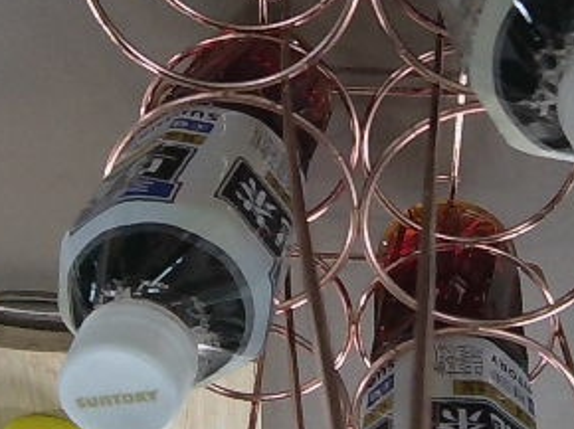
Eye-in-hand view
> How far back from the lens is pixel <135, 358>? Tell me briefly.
Pixel <135, 358> sits about 23.6 centimetres away.
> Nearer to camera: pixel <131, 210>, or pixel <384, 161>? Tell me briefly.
Pixel <131, 210>, by the look of it.
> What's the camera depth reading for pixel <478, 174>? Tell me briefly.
Estimated at 44.7 centimetres.
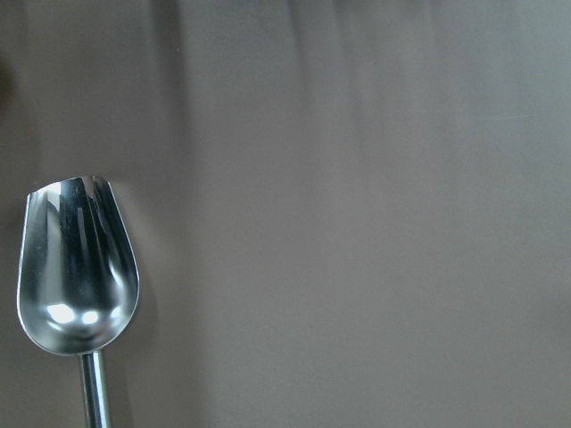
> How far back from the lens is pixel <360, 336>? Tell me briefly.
Pixel <360, 336> sits about 37.7 centimetres away.
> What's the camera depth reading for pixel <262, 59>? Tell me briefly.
Estimated at 37.4 centimetres.
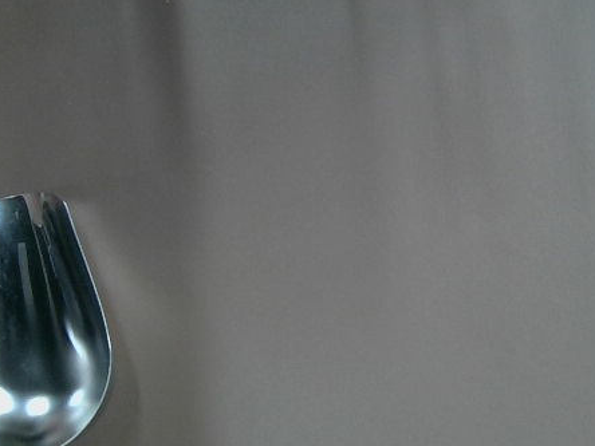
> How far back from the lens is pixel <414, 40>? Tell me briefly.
Pixel <414, 40> sits about 37.6 centimetres away.
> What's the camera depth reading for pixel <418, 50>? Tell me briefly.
Estimated at 37.6 centimetres.
